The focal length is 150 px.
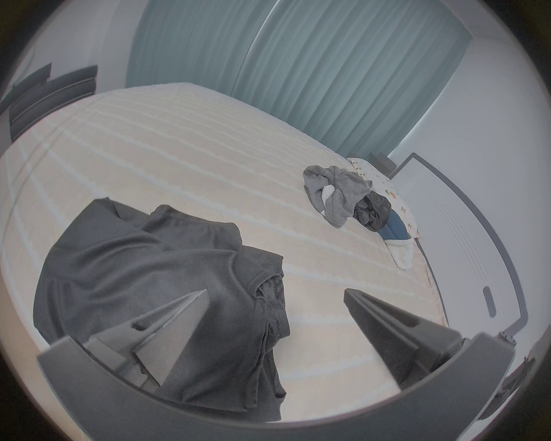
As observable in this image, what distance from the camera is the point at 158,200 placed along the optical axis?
200 mm

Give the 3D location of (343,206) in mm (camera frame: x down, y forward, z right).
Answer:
(-38, 373, 183)

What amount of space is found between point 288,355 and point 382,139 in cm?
185.1

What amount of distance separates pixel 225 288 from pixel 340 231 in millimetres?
327

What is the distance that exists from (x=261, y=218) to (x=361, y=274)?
270mm

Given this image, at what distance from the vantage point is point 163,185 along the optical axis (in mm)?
220

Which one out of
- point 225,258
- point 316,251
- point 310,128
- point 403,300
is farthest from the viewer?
point 310,128

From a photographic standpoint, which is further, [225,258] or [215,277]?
[225,258]

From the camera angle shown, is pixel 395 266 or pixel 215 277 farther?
pixel 395 266

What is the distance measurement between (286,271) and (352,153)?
1638mm

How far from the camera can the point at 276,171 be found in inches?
16.61

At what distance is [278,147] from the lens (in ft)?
1.85

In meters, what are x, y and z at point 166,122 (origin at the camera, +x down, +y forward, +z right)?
(-0.300, 0.339, -0.333)

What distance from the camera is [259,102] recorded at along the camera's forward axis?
1188 mm

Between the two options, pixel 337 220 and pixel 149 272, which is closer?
pixel 149 272

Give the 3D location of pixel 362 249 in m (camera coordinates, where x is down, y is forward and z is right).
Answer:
(0.081, 0.383, 0.250)

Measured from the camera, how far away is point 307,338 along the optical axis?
0.18 meters

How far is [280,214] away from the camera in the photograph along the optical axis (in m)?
0.31

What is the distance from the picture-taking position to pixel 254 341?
0.14 metres

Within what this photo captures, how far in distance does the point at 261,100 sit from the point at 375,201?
1376 millimetres

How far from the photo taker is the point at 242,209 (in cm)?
27.1

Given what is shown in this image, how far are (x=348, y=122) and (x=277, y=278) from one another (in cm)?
159.2

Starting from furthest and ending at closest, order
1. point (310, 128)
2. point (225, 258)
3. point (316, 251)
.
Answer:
point (310, 128)
point (316, 251)
point (225, 258)
